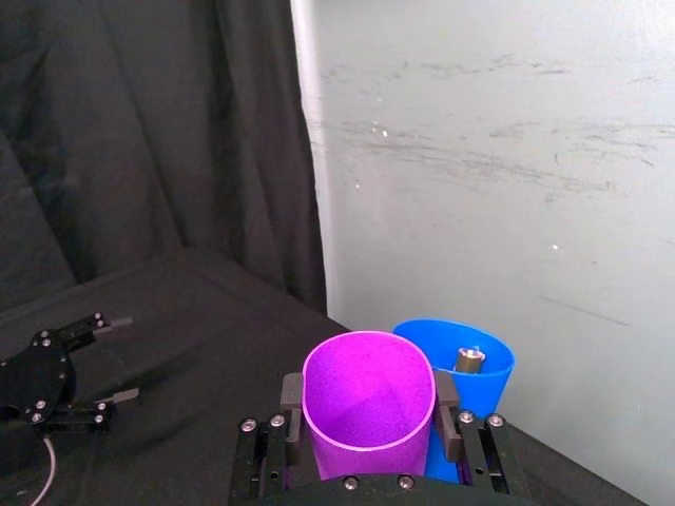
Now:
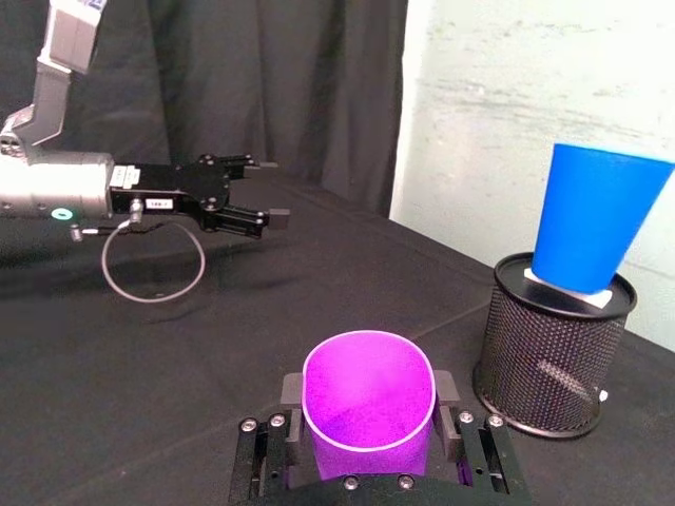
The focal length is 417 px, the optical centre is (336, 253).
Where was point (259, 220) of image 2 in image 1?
[100, 417]
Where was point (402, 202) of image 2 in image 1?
[334, 248]
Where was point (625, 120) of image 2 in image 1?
[524, 161]
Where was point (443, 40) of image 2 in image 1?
[339, 83]
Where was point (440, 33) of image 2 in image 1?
[334, 75]
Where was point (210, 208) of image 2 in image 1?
[36, 418]
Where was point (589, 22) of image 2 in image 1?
[470, 63]
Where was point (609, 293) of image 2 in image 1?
out of view
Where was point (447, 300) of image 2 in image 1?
hidden
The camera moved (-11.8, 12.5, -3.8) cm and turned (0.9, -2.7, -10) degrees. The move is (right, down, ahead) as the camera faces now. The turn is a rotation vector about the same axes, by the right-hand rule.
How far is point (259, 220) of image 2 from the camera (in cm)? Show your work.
Match in image 1: (100, 417)
Lens distortion: small
With the camera's turn undone = (100, 417) rotated by (-0.9, 2.7, 10) degrees = (99, 379)
Disparity in x = 99 − 259 = -160 px
Pixels from centre = 99 − 336 = -237 px
Depth = (focal length × move right − pixels from centre × move ahead) ÷ disparity = (417 × (-11.8) − (-237) × (-3.8)) ÷ (-160) = (-4920.6 − 900.6) ÷ (-160) = -5821.2 ÷ (-160) = 36.4 cm
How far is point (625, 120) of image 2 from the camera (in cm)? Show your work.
Match in image 1: (524, 161)
Lens distortion: small
With the camera's turn undone = (524, 161) rotated by (-0.9, 2.7, 10) degrees = (560, 202)
Disparity in y = 202 − 120 = 82 px
Pixels from centre = 202 − 253 = -51 px
Depth = (focal length × move down − pixels from centre × move ahead) ÷ disparity = (417 × 12.5 − (-51) × (-3.8)) ÷ 82 = (5212.5 − 193.8) ÷ 82 = 5018.7 ÷ 82 = 61.2 cm
